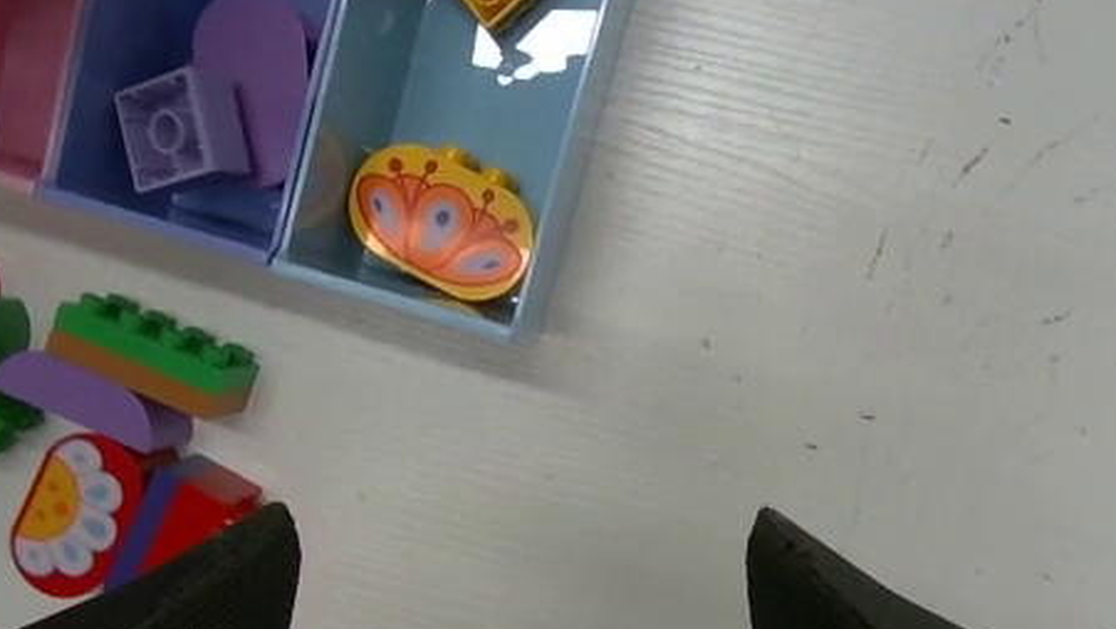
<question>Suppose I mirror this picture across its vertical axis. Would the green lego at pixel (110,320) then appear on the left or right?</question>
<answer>right</answer>
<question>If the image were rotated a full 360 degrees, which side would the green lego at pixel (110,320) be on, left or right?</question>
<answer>left</answer>
